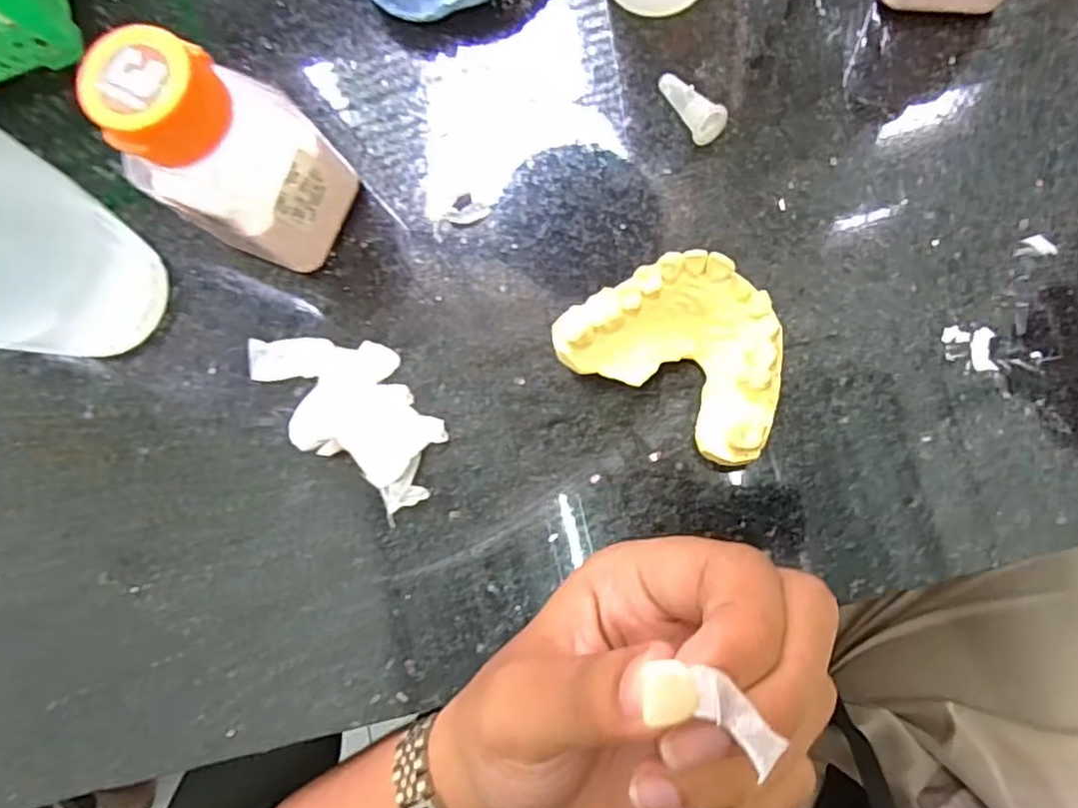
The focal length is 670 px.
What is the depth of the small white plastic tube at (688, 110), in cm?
22.4
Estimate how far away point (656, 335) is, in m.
0.194
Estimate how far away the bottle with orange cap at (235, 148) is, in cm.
20.0
